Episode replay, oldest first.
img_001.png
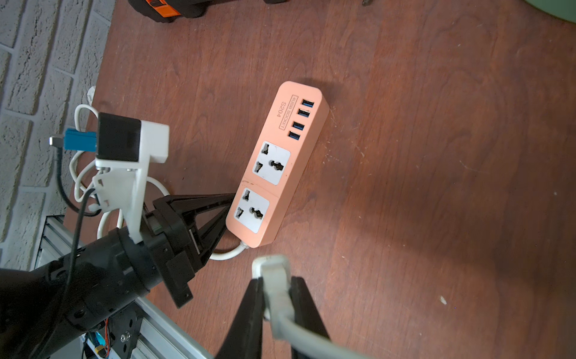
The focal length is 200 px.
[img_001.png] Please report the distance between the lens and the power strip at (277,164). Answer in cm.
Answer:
Maybe 20.3 cm.
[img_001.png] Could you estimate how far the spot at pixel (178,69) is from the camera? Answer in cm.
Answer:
Roughly 33.8 cm from the viewpoint.
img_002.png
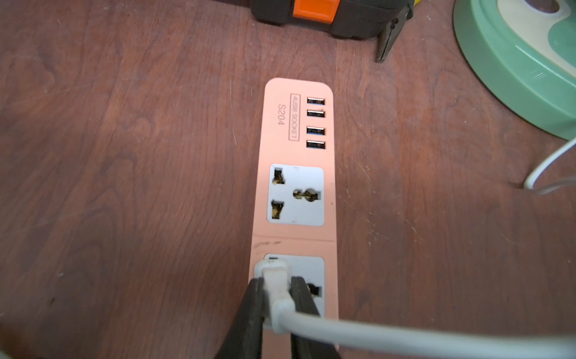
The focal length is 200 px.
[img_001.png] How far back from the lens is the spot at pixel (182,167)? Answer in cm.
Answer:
It's about 30.3 cm away.
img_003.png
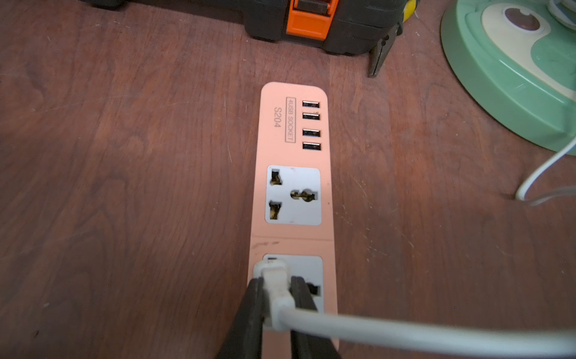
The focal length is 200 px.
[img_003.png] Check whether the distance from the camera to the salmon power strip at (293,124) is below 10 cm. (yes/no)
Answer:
no
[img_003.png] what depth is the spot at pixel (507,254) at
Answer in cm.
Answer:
About 16.3 cm from the camera.
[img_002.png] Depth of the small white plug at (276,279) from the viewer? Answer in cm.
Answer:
Looks like 8.9 cm.
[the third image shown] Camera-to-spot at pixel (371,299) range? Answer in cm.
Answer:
It's roughly 14.2 cm from the lens.
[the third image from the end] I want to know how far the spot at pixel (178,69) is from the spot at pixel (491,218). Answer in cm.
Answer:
42.6 cm or so.
